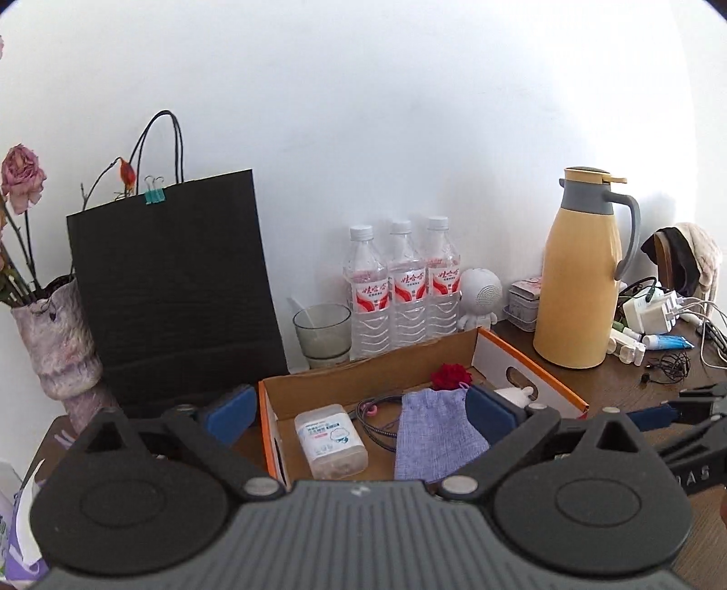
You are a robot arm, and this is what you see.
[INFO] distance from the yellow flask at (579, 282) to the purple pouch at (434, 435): 31.7 cm
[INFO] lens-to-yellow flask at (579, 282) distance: 43.5 cm
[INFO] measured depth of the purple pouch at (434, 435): 35.0 cm
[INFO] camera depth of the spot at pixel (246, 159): 42.8 cm
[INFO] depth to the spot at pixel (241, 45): 35.9 cm
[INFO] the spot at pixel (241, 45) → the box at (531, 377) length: 61.0 cm
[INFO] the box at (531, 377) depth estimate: 39.3 cm
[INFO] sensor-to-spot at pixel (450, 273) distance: 52.8 cm
